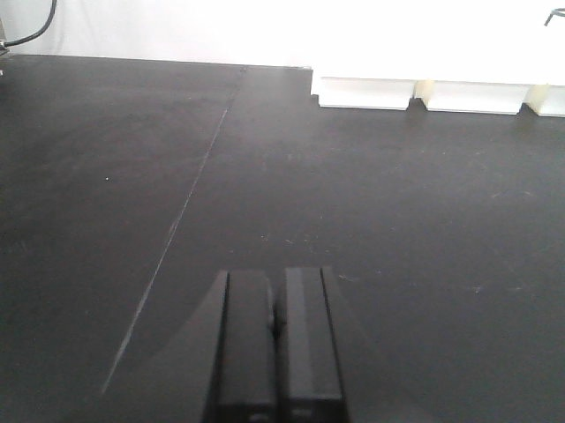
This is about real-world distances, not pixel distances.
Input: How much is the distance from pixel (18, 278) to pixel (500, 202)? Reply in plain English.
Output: approx 435 mm
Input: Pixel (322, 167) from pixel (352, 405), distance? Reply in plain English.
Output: Close to 427 mm.
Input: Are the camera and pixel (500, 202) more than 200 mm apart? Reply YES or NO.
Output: YES
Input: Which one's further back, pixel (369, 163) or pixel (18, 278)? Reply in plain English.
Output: Pixel (369, 163) sits farther back.
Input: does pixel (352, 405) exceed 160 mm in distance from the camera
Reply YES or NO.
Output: NO
